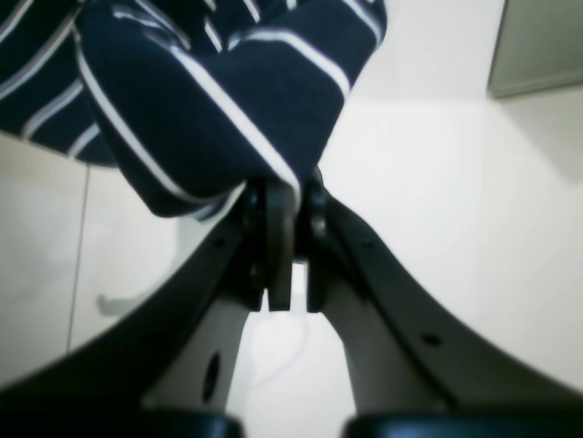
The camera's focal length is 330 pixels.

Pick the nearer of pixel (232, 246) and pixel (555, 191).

pixel (232, 246)

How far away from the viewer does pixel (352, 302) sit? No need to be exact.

0.08 meters

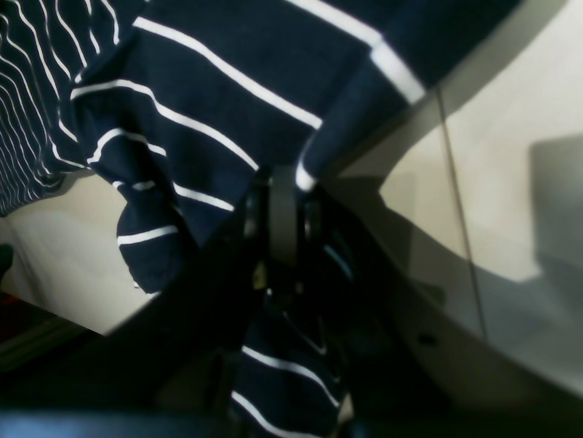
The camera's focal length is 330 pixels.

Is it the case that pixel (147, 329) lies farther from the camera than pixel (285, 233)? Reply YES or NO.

NO

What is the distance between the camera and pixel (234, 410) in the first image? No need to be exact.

0.32 meters

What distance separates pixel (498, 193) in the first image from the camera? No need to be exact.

0.35 meters

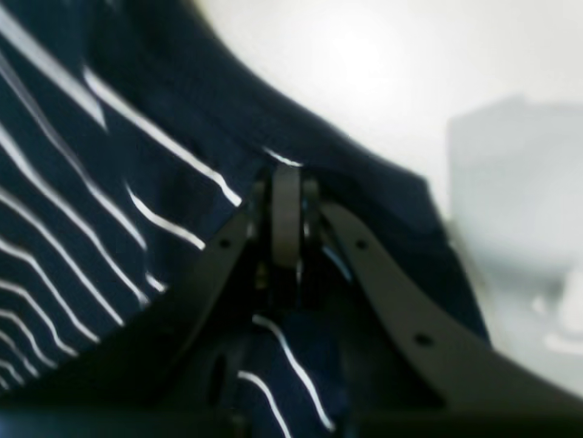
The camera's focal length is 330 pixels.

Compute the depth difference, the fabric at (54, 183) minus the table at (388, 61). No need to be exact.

0.07 meters

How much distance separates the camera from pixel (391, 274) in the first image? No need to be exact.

0.07 meters

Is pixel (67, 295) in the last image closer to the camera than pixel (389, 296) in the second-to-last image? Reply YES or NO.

NO

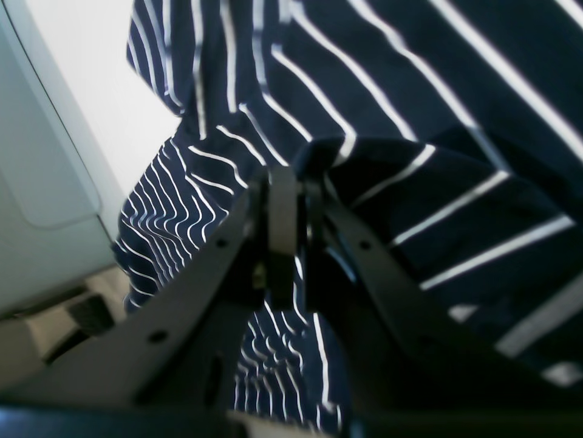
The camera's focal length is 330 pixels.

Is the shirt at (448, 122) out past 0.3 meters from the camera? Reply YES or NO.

NO

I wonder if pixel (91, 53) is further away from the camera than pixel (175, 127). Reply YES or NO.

YES

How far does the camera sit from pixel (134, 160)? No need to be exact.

0.43 meters

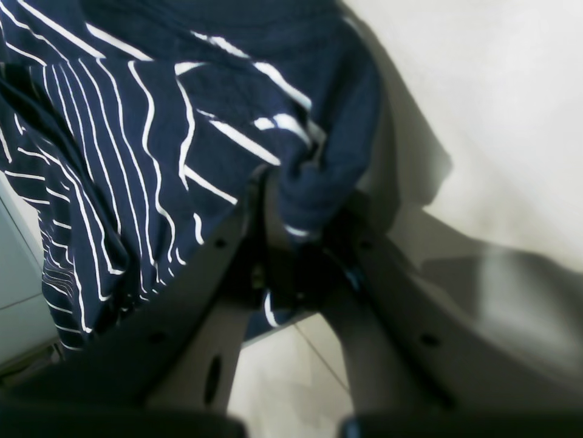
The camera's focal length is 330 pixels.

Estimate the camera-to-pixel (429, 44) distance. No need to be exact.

0.09 meters

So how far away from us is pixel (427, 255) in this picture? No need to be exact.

0.10 meters

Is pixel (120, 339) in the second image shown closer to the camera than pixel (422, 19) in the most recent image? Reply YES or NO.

YES

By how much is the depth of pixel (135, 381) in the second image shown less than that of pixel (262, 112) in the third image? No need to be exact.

0.06 meters

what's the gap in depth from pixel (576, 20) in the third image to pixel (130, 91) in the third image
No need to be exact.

0.05 meters

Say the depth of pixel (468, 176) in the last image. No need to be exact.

0.09 meters

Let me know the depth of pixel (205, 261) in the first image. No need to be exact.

0.08 meters

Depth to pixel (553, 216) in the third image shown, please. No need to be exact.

0.09 meters

